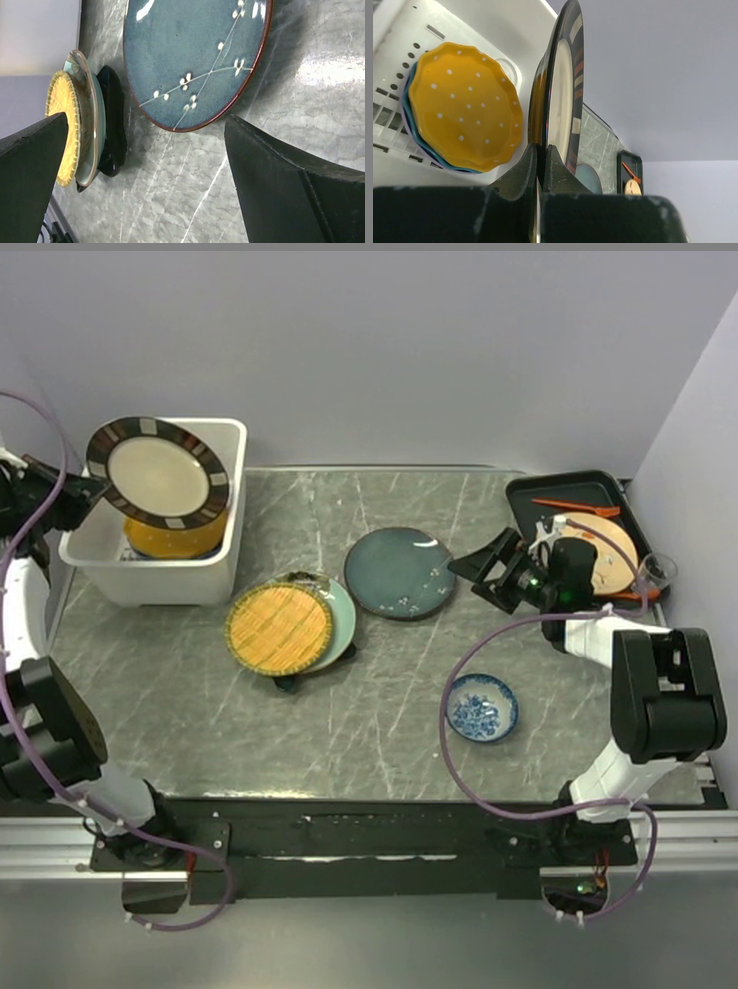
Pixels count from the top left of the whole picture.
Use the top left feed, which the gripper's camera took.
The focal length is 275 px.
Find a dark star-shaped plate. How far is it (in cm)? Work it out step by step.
Location: (112, 122)
Edges: (110, 67), (112, 176)
Span in pixels = sqrt((112 - 110)^2 + (176 - 67)^2) = 109 px
Actual span ≈ 14.2 cm
Distance from the camera = focal length * actual span / span in pixels = 275 * 14.2 / 109 = 35.8 cm
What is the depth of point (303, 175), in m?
0.070
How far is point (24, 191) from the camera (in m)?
0.101
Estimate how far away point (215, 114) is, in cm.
22.0
